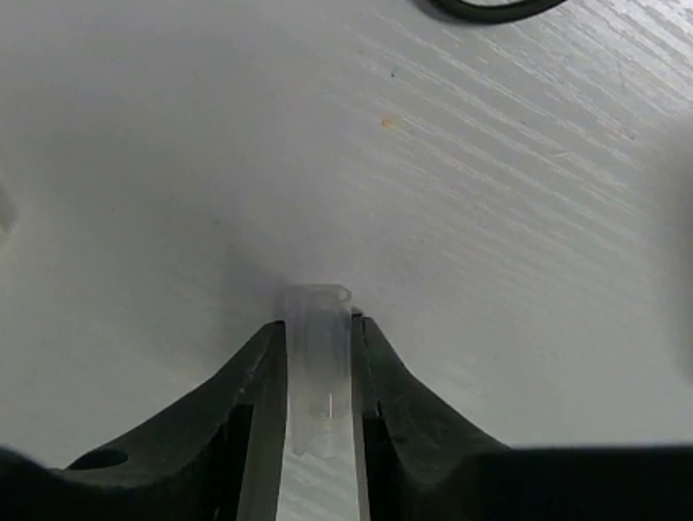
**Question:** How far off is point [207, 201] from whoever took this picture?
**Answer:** Looks like 13.8 cm.

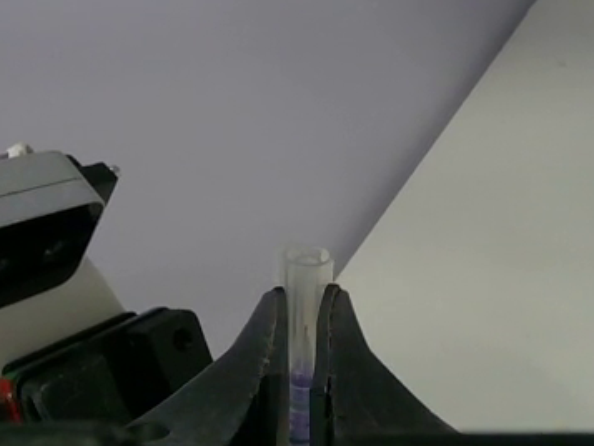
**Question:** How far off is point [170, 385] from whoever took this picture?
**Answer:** Looks like 20.5 cm.

